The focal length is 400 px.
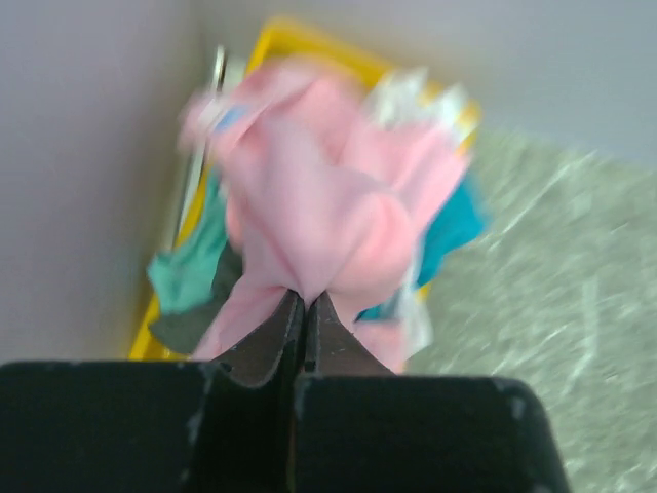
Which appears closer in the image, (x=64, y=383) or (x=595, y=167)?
(x=64, y=383)

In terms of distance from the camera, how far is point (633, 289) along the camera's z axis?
1.702ft

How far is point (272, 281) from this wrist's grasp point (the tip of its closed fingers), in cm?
1.5

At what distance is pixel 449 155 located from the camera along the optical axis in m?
0.37

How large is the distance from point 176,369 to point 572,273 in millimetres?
573

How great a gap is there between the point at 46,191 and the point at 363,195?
16.2 cm

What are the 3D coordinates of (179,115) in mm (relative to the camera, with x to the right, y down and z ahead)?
(-146, -132, 395)

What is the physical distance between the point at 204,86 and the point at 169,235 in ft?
0.57

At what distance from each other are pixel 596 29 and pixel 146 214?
0.42m

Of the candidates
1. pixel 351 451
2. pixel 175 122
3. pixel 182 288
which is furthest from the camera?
pixel 175 122

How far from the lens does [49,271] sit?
0.22 meters

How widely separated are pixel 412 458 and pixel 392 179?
1.118 ft

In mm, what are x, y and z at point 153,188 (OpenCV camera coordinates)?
(-155, -54, 358)

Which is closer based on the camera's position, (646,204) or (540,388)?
(540,388)

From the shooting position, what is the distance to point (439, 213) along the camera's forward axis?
382 millimetres

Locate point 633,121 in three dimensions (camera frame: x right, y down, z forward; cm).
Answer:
(35.4, -14.7, 45.8)

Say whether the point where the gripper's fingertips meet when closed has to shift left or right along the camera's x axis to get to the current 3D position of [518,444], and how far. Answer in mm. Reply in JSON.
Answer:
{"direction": "right", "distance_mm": 20}

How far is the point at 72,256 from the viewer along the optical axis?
0.24m

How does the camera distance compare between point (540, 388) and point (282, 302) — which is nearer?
point (282, 302)

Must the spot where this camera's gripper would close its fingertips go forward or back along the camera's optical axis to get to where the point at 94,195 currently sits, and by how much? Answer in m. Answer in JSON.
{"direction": "forward", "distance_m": 0.104}

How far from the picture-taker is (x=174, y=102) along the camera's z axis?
370 millimetres

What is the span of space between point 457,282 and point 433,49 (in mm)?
257

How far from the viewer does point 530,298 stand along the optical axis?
1.613 feet

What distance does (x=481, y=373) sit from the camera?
1.542 feet

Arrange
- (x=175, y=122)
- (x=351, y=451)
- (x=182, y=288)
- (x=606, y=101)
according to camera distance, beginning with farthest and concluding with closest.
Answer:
(x=606, y=101) → (x=175, y=122) → (x=182, y=288) → (x=351, y=451)

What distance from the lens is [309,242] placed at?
14.3 cm

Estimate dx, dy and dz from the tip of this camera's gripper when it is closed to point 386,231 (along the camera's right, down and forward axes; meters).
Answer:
(0.030, -0.025, 0.011)
